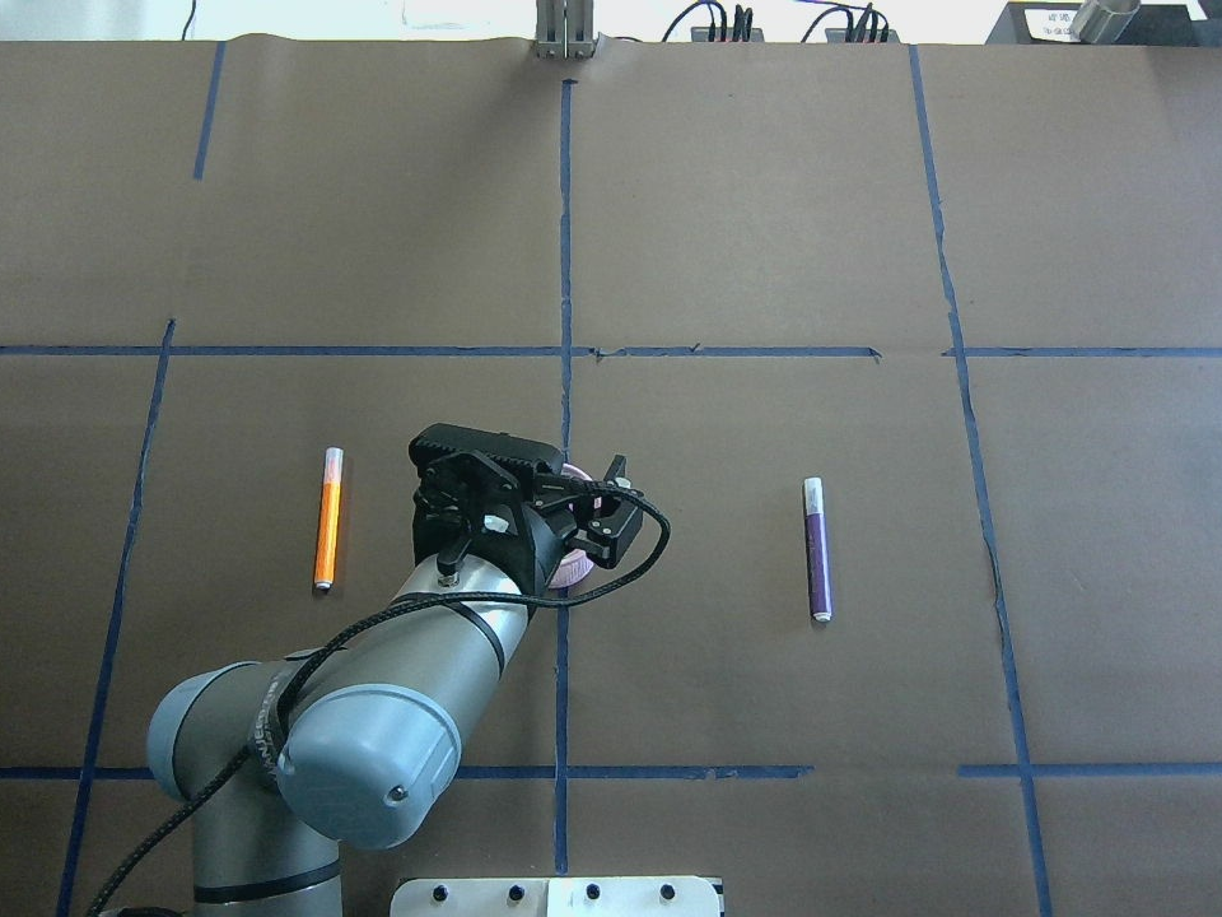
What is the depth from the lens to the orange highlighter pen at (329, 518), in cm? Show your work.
True span ≈ 13.7 cm
Edge pixels: (322, 589), (336, 446)
Span in pixels = √((336 - 322)² + (589 - 446)²) = 144 px
Focal length ≈ 890 px
Distance from the camera = focal length · true span / span in pixels = 890 · 13.7 / 144 = 84.7 cm
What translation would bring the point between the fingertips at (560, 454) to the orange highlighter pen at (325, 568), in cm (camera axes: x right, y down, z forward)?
-21.8, 10.3, 13.4
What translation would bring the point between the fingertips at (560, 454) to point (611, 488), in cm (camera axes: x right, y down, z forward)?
3.7, 2.4, -5.5
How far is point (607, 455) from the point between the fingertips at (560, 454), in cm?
18.8
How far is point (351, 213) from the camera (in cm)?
95.2
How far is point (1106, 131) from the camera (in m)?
0.995
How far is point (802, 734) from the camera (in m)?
0.767
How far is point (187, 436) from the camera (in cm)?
85.9
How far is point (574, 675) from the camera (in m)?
0.785
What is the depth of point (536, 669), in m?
0.787
